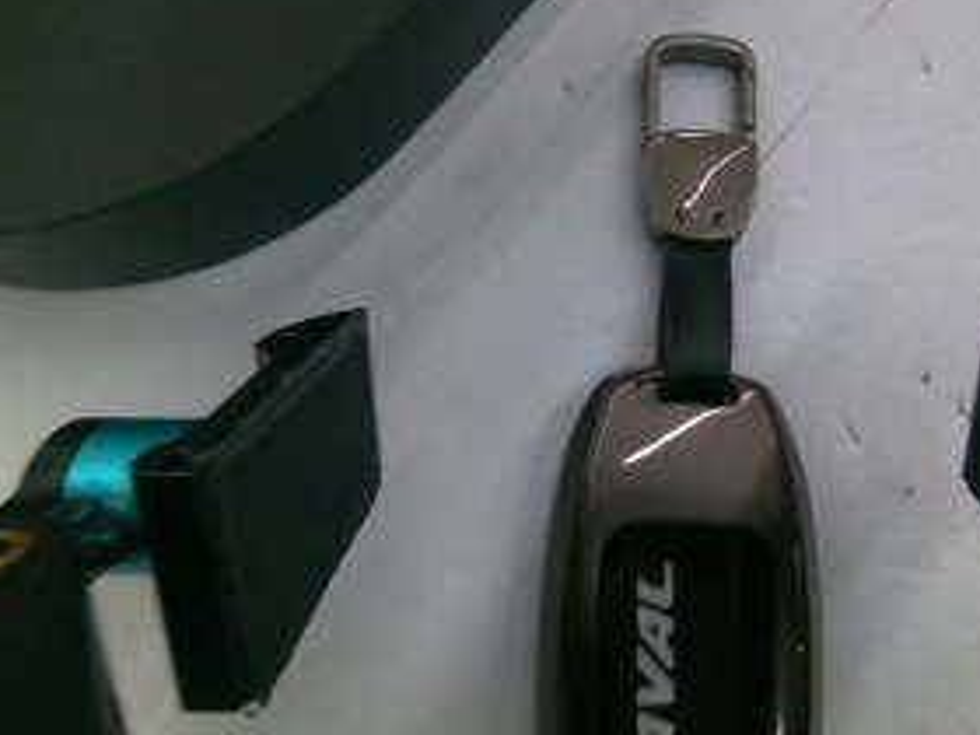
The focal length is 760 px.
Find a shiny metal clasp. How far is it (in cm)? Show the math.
Pixel: (698, 162)
Opposite edges: (645, 138), (754, 138)
Size in the image = 754 - 645 = 109 px
Actual size: about 2.0 cm
Depth = focal length * actual size / size in the image = 760 * 2.0 / 109 = 13.9 cm
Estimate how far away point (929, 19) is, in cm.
15.3
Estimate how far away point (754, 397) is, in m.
0.118
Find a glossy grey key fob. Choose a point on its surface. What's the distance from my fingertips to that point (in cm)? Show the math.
Where the fingertips would meet: at (663, 365), depth: about 11.4 cm
Glossy grey key fob: at (677, 635), depth: about 11.5 cm
Ahead = object depth - fingertip depth = 11.5 - 11.4 = 0.1 cm
Right of the fingertips: about 0.2 cm
Down from the fingertips: about 4.1 cm
Total distance = sqrt(ahead^2 + right^2 + down^2) = sqrt(0.1^2 + 0.2^2 + 4.1^2) = 4.1 cm
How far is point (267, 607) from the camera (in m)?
0.072
